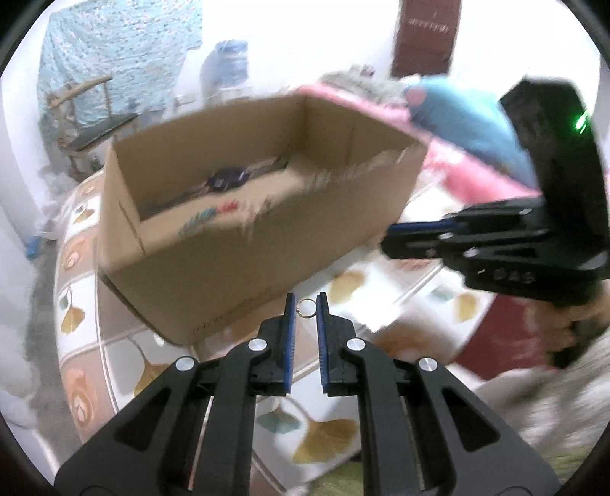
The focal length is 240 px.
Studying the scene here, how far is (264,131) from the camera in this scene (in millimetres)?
315

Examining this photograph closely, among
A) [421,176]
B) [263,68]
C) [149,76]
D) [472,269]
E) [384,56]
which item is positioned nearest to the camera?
[472,269]

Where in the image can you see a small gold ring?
(305,307)

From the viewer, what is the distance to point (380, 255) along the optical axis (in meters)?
0.245

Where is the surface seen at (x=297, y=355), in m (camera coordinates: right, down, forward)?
(-0.007, 0.086, 0.168)

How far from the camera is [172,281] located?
10.7cm

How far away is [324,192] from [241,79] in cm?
173.4

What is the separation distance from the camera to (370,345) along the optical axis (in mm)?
78

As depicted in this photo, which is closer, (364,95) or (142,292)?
(142,292)

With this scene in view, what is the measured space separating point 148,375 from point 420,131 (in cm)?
67.6

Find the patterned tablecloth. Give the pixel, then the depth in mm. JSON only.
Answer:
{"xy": [335, 431], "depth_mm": 127}

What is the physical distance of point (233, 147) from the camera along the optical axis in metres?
0.300

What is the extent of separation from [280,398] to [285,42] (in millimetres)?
2179

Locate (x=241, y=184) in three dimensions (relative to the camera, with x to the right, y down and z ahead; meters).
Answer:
(-0.088, -0.081, 0.303)

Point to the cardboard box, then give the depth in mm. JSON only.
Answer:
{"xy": [243, 244], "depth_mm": 125}

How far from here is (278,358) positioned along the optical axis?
0.076 metres

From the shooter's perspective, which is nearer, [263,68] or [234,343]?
[234,343]

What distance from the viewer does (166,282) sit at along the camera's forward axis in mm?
104

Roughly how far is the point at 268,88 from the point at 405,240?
6.563 ft

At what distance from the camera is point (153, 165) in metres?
0.236
